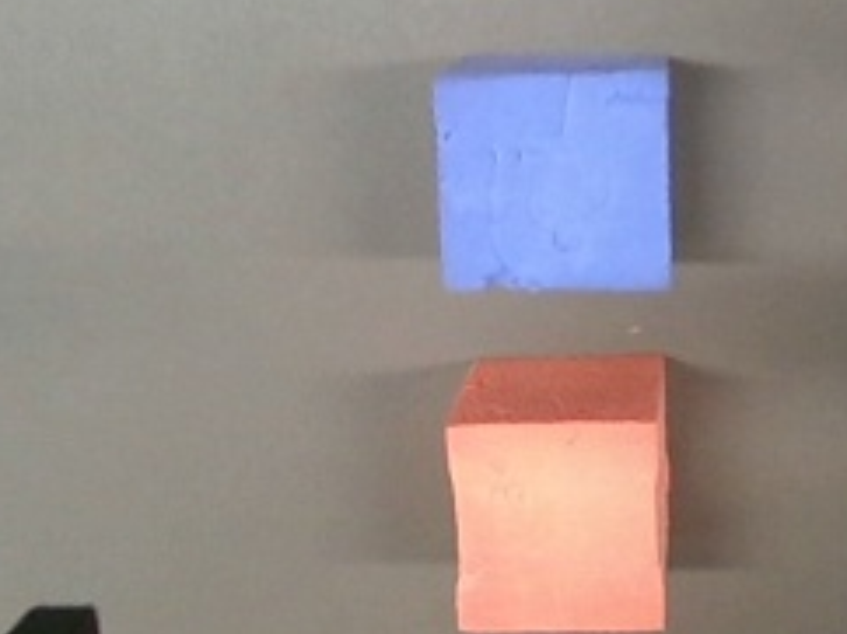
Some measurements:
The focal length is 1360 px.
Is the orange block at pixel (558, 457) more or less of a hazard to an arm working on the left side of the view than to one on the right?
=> Less
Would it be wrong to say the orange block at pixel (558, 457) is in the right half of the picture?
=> No
